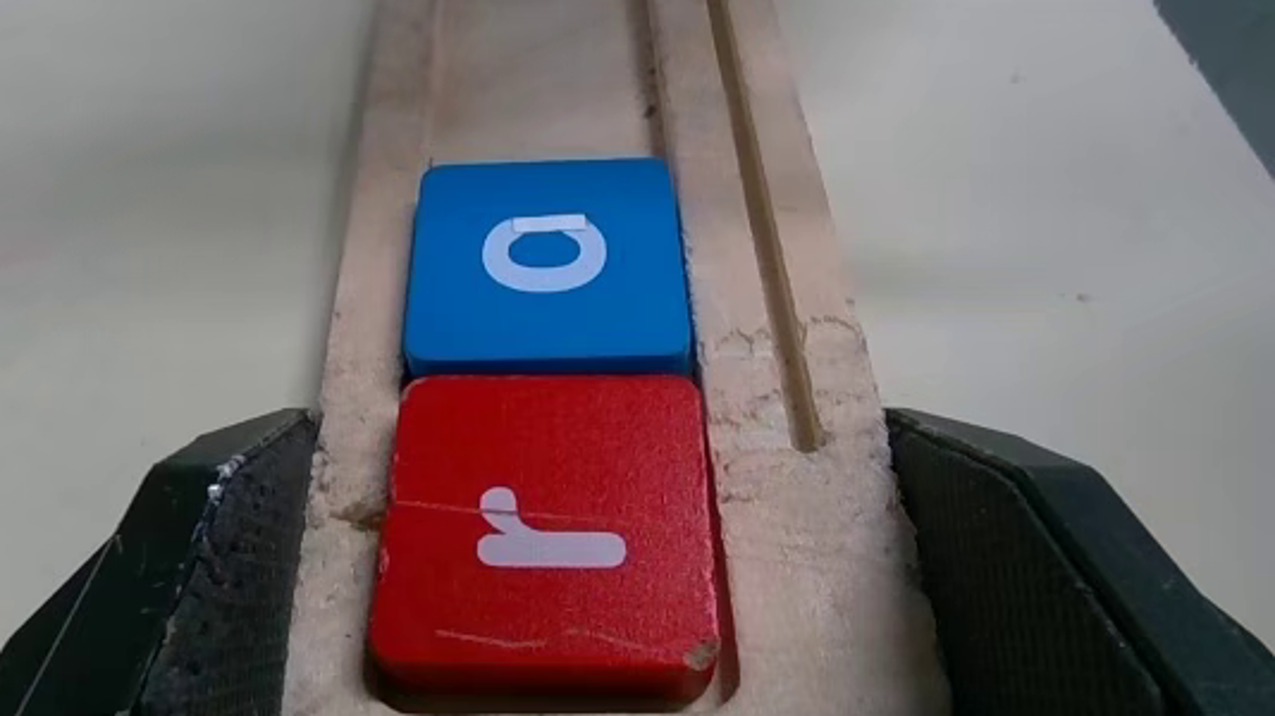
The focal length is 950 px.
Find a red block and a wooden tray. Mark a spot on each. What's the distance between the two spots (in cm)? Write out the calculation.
Red block: at (545, 554), depth ~ 8.6 cm
Wooden tray: at (576, 1), depth ~ 14.9 cm
Gap in the image plane ~ 7.7 cm
Depth gap = 14.9 - 8.6 = 6.3 cm
Straight-line distance = sqrt(gap in the image plane**2 + depth gap**2) = sqrt(7.7**2 + 6.3**2) = 9.9 cm
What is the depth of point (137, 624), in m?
0.07
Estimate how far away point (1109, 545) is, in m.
0.07
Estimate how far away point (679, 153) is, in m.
0.12
